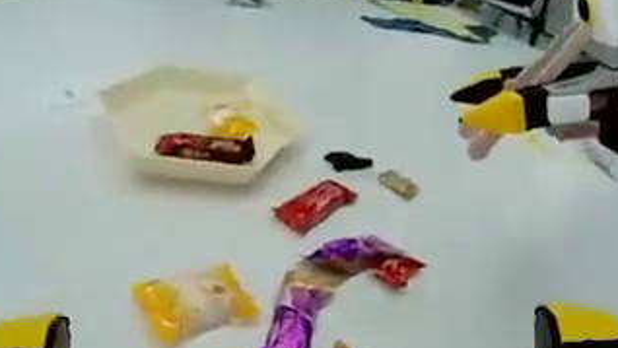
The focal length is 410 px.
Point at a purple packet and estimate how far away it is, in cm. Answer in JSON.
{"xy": [292, 331], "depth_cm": 23.2}
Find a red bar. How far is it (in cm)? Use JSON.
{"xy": [315, 207], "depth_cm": 35.3}
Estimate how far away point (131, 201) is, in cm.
31.9
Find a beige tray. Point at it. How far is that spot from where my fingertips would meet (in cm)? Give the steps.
Where the fingertips would meet: pixel (287, 282), depth ~ 12.4 cm
Beige tray: pixel (135, 104), depth ~ 43.7 cm
Ahead = object depth - fingertip depth = 43.7 - 12.4 = 31.3 cm
Right of the fingertips ~ -17.7 cm
Down from the fingertips ~ -7.2 cm
Straight-line distance = sqrt(ahead**2 + right**2 + down**2) = sqrt(31.3**2 + (-17.7)**2 + (-7.2)**2) = 36.7 cm
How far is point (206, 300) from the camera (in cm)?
23.5
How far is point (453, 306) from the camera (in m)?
0.29
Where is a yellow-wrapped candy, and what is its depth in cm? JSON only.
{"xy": [191, 300], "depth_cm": 23.3}
